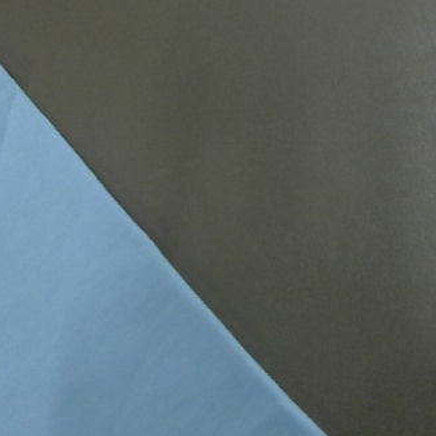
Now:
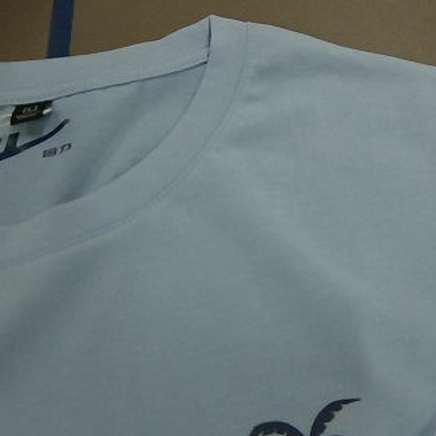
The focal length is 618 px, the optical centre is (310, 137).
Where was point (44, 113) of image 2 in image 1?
out of view
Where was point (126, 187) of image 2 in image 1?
out of view
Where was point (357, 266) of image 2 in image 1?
out of view
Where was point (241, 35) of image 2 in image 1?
out of view
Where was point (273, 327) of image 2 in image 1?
out of view
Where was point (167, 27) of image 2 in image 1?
out of view
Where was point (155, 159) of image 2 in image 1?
out of view
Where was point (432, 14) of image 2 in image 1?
out of view
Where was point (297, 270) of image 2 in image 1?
out of view
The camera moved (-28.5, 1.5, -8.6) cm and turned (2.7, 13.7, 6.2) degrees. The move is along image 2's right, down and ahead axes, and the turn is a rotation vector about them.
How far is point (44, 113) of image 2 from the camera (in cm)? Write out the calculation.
In image 1: out of view, so can't triangulate
Depth: about 27.1 cm
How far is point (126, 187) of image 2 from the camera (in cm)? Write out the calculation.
In image 1: out of view, so can't triangulate
Depth: about 25.8 cm
